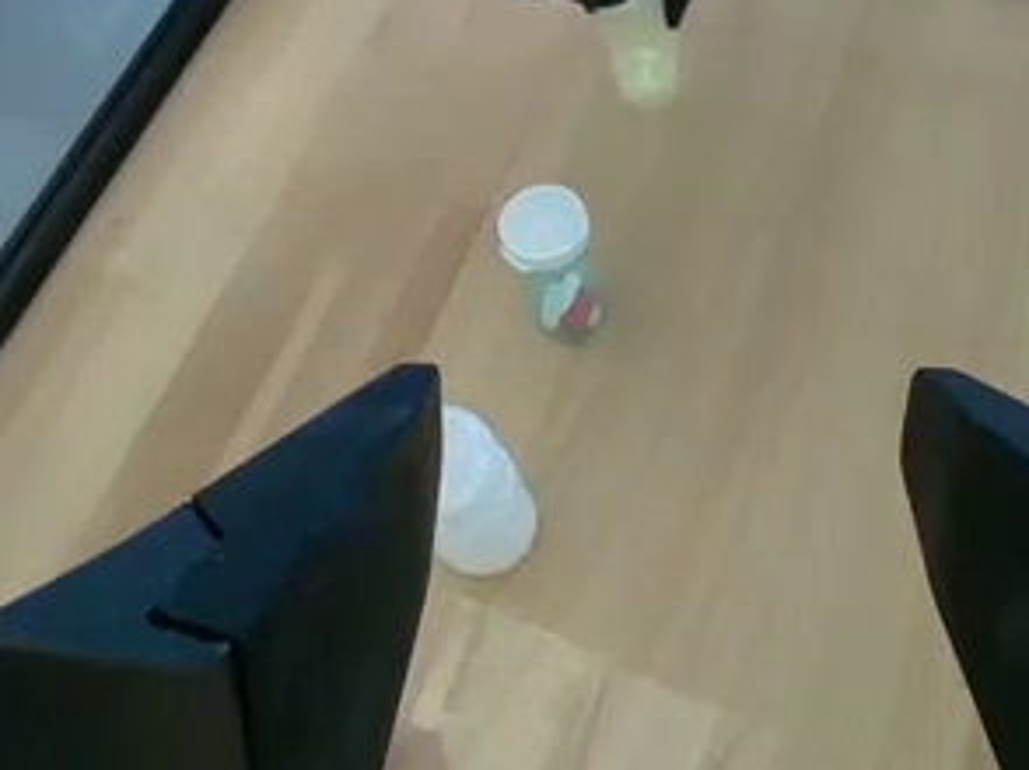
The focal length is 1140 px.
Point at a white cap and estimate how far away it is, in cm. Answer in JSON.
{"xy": [540, 222], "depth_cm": 33.3}
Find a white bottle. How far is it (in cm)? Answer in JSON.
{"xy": [484, 509], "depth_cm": 30.6}
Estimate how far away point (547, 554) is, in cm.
34.5
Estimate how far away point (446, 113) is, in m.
0.625
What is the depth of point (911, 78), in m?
0.417
